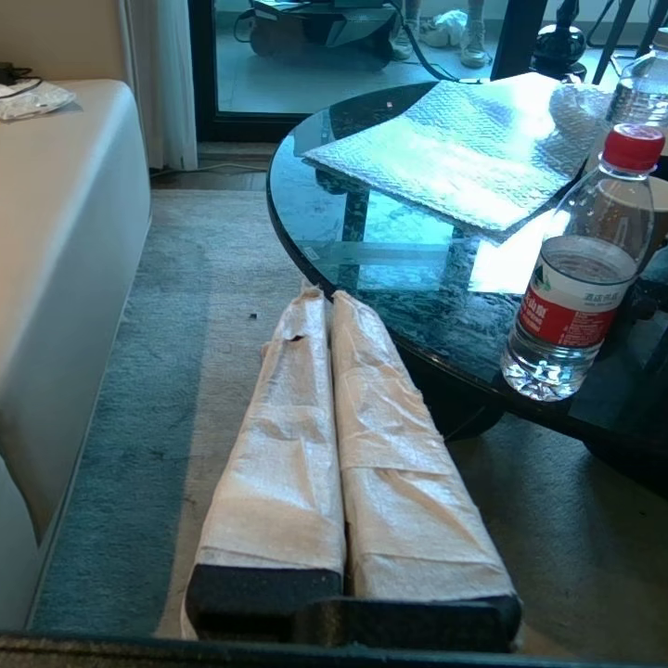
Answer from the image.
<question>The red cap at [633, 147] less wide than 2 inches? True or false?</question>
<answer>true</answer>
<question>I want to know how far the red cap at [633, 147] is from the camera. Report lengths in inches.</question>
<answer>14</answer>
